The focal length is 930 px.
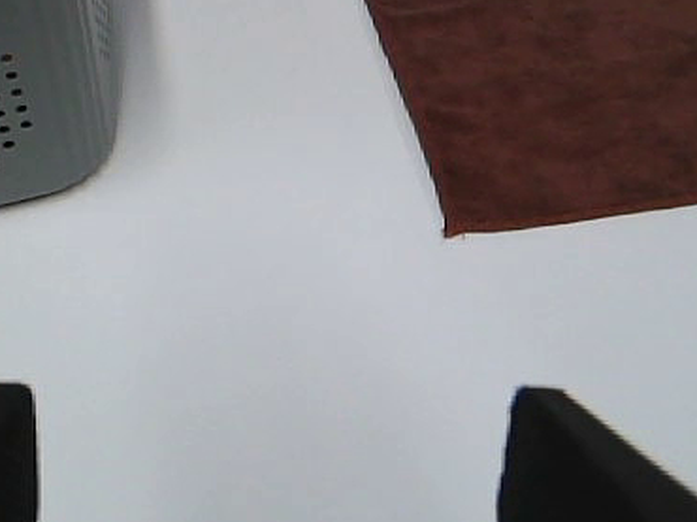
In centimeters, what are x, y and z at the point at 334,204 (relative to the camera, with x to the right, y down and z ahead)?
(-0.7, -2.9, 47.4)

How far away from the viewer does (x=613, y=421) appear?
0.409m

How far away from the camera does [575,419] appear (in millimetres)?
111

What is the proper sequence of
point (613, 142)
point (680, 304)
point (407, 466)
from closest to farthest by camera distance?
point (407, 466), point (680, 304), point (613, 142)

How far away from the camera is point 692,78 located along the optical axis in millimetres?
543

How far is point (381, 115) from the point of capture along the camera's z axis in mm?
515

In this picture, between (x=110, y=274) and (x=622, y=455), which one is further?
(x=110, y=274)

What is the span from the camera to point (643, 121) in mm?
520

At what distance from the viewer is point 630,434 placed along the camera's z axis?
0.406 metres

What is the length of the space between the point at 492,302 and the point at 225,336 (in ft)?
0.412

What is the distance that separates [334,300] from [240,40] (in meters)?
0.196

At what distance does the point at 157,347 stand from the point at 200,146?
127mm

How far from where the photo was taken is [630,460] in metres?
0.102

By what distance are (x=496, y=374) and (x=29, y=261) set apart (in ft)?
0.741

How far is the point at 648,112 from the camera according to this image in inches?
20.67

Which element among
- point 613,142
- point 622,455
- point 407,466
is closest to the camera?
point 622,455

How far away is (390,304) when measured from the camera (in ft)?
1.439

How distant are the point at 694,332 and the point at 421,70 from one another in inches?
8.12

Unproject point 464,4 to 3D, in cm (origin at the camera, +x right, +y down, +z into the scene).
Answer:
(7.2, -15.9, 57.7)

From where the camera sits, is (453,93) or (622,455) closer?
(622,455)

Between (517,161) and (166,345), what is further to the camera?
(517,161)

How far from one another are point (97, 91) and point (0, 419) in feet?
1.166

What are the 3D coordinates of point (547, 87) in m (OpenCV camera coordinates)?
(0.112, -0.098, 0.533)
